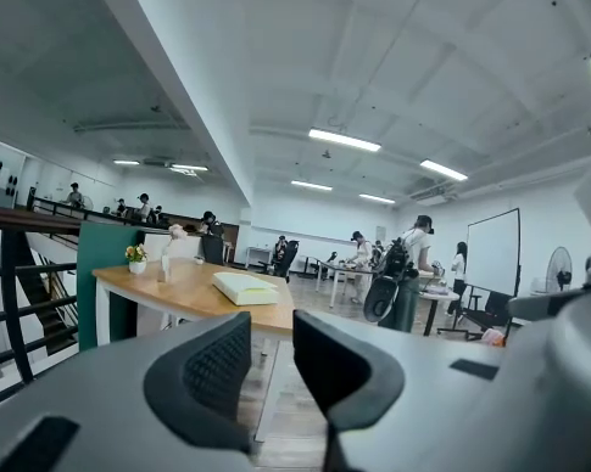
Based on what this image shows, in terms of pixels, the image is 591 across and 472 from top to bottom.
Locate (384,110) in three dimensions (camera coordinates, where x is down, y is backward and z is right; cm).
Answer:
(-214.7, -267.1, 161.2)

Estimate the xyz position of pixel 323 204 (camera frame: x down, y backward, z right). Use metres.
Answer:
(-1.010, -5.957, 0.926)

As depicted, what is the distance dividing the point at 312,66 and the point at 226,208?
456.7 centimetres

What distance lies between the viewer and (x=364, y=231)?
6.17m

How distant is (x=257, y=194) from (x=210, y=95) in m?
4.28

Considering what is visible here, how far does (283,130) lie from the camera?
11.451 ft

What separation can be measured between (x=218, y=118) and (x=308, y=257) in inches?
188.39

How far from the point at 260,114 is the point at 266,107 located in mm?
265

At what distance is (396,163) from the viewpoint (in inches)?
155.72

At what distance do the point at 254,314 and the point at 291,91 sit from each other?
3.24 meters

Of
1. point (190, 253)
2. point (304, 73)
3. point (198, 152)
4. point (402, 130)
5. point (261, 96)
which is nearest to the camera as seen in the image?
point (190, 253)

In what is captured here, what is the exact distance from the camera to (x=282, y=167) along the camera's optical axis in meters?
5.36

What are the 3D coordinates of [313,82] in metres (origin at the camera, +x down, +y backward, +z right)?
(-2.338, -2.277, 0.346)

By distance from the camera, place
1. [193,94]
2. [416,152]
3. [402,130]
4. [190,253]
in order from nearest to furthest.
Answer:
[193,94]
[190,253]
[402,130]
[416,152]

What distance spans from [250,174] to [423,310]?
17.415 feet

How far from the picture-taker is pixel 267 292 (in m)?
0.86

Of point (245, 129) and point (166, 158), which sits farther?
point (166, 158)

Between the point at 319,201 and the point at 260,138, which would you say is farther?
the point at 319,201

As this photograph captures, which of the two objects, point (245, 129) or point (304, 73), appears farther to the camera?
point (245, 129)

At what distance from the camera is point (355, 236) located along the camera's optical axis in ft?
13.75

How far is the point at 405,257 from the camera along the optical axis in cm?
164.4

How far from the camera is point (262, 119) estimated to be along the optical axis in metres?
3.30

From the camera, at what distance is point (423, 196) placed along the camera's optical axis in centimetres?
470.2
